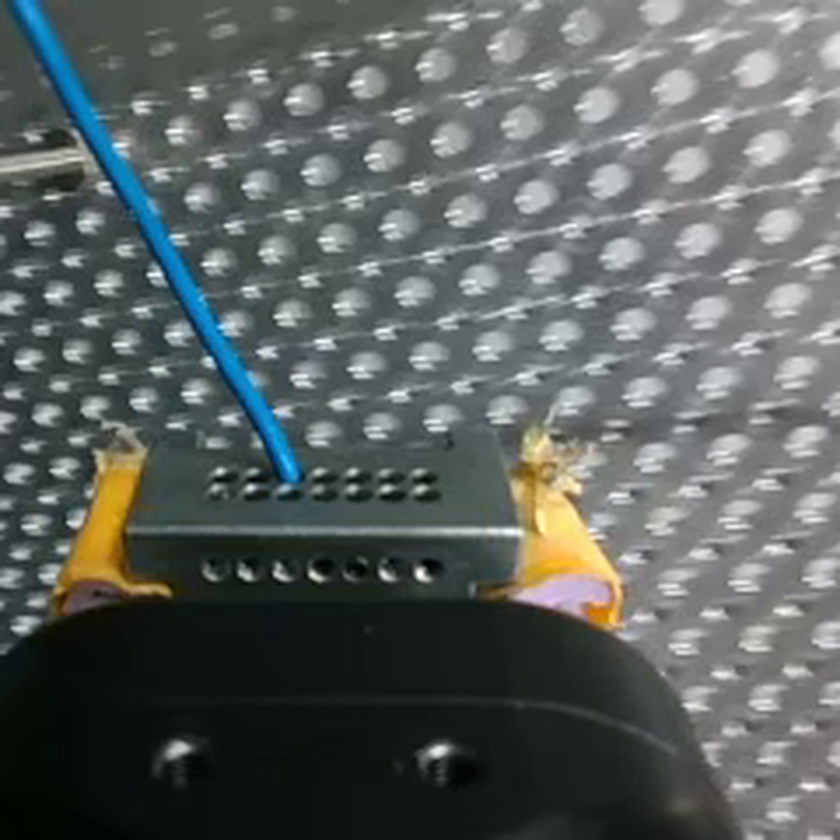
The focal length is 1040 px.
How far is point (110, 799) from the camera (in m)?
0.07
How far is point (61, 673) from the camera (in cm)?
8.1
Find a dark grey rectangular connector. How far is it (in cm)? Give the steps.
Location: (397, 519)
Endpoints: (126, 531), (511, 514)
Size in the image = √((511 - 126)² + (531 - 514)²) = 385 px
Real size ≈ 4.2 cm
Distance = focal length × real size / size in the image = 1040 × 4.2 / 385 = 11.3 cm
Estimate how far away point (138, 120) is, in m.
0.32
